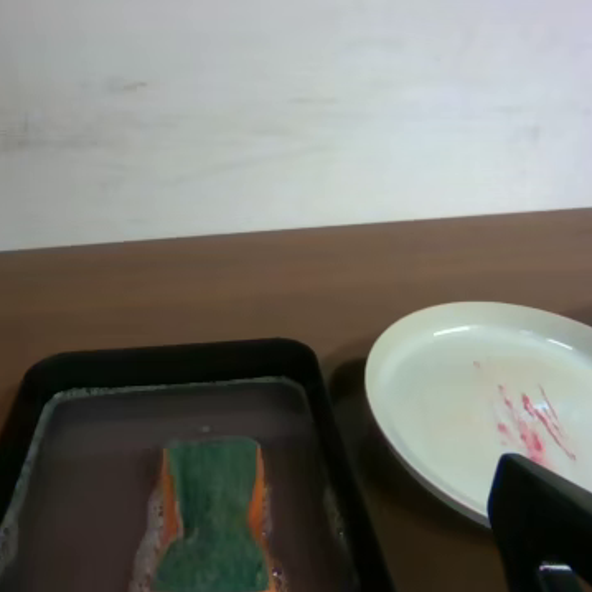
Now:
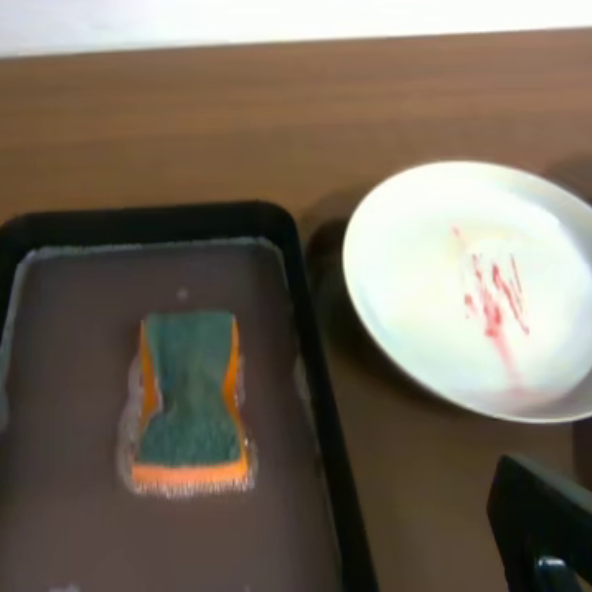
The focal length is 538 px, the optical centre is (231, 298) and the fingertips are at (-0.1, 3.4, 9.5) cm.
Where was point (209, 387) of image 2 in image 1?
[233, 510]
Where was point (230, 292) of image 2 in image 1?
[253, 426]
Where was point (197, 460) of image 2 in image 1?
[219, 586]
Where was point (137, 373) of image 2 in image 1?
[157, 503]
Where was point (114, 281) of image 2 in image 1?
[138, 418]
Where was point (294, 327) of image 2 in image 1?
[321, 456]
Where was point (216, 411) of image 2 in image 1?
[241, 535]
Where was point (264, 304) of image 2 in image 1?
[289, 436]
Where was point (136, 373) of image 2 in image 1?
[155, 504]
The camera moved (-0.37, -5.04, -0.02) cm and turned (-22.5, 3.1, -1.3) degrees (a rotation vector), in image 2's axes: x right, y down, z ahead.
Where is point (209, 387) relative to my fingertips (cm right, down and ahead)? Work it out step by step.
Match in image 1: (233, 510)
Lens distortion: small
Corrected for the turn = (233, 510) rotated by (22.5, -3.1, 1.3) degrees = (202, 288)
Shift in y = 288 − 387 = -99 px
Pixels from centre = 288 − 298 = -10 px
Depth = (focal length × move down − pixels from centre × move ahead) ÷ shift = (538 × (-5.04) − (-10) × (-0.02)) ÷ (-99) = (-2711.52 − 0.2) ÷ (-99) = -2711.72 ÷ (-99) = 27.4 cm
Right of the camera = (x − centre x) × depth ÷ focal length = (209 − 231) × 27.4 ÷ 538 = -1.1 cm
Down from the camera = (y − centre y) × depth ÷ focal length = (387 − 298) × 27.4 ÷ 538 = 4.5 cm
Offset = (right, down, depth) − fingertips = (-1.1, 4.5, 27.4) − (-0.1, 3.4, 9.5) = (-1.0, 1.1, 17.9) cm
Between the fingers? no
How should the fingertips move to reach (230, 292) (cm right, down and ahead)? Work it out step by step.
Match in image 1: (253, 426)
Lens distortion: small
Corrected for the turn = (253, 426) rotated by (22.5, -3.1, 1.3) degrees = (223, 212)
Shift in y = 212 − 292 = -80 px
Pixels from centre = 212 − 298 = -86 px
Depth = (focal length × move down − pixels from centre × move ahead) ÷ shift = (538 × (-5.04) − (-86) × (-0.02)) ÷ (-80) = (-2711.52 − 1.72) ÷ (-80) = -2713.24 ÷ (-80) = 33.9 cm
Right of the camera = (x − centre x) × depth ÷ focal length = (230 − 231) × 33.9 ÷ 538 = -0.1 cm
Down from the camera = (y − centre y) × depth ÷ focal length = (292 − 298) × 33.9 ÷ 538 = -0.4 cm
Offset = (right, down, depth) − fingertips = (-0.1, -0.4, 33.9) − (-0.1, 3.4, 9.5) = (0.0, -3.8, 24.4) cm
Between the fingers? no
